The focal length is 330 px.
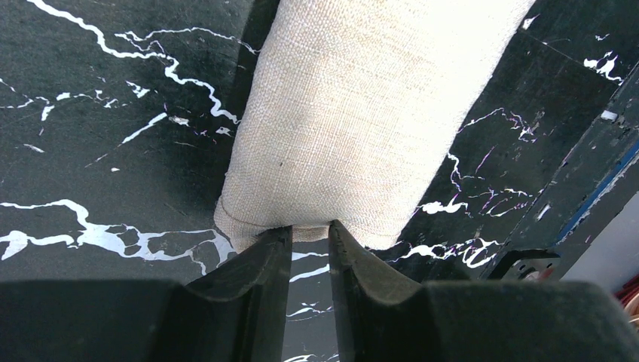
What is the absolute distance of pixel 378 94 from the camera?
0.347ft

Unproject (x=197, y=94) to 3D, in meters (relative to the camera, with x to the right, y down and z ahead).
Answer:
(-0.038, -0.029, 0.107)

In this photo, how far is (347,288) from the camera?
0.258ft

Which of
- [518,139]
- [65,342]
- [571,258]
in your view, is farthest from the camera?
[571,258]

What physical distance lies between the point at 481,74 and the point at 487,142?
0.069m

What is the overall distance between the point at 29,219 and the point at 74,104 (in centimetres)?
4.6

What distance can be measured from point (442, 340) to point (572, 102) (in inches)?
8.14

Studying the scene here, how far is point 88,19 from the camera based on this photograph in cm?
8.7

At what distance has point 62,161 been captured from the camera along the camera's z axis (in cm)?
10.3

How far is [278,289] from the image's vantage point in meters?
0.105

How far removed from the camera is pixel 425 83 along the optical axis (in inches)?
4.24

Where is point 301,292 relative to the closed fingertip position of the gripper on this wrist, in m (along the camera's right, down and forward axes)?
(-0.004, 0.044, 0.034)

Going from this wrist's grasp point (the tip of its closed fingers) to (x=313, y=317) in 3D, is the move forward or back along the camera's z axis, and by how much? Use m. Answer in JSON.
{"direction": "forward", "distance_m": 0.052}

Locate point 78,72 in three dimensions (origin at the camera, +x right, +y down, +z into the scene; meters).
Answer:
(-0.067, -0.032, 0.092)

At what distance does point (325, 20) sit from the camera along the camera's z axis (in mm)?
90

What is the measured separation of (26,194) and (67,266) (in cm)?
3.4

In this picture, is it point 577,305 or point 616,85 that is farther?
point 616,85

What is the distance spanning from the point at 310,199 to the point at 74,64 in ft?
0.273

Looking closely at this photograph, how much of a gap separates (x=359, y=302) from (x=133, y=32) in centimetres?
9.4

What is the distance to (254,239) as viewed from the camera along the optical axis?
4.93 inches

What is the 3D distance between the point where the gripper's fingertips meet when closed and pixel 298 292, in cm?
5.5

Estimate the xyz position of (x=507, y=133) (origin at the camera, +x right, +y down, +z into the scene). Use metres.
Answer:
(0.104, -0.027, 0.173)

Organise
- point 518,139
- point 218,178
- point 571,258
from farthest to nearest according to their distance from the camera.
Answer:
point 571,258 > point 518,139 > point 218,178

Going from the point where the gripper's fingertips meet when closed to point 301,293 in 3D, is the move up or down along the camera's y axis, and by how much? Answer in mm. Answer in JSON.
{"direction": "down", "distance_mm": 44}

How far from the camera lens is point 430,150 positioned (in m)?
0.124

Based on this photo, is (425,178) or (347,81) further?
(425,178)
